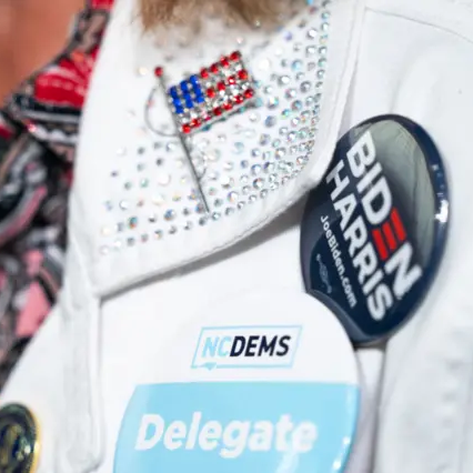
The actual length of the dark round pin seen at (x=376, y=227) is close to 2 inches.
The american flag lapel pin seen at (x=207, y=100) appears at a camera distance of 14 inches.
The real-world width of the american flag lapel pin seen at (x=207, y=100) is close to 1 inch.
The camera is separated from the dark round pin seen at (x=376, y=227) by 12 inches.
